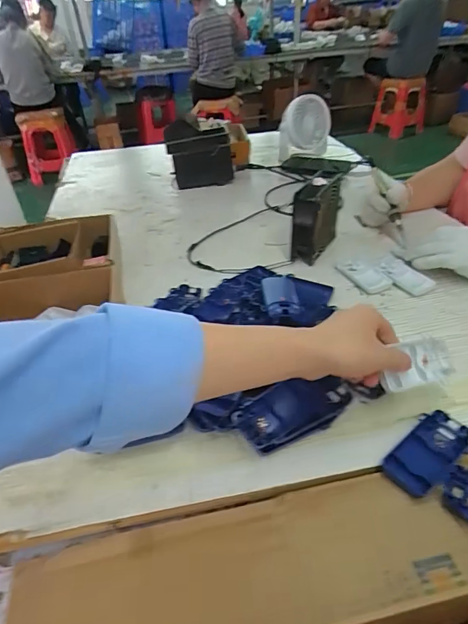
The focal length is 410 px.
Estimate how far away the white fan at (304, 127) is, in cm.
108.6
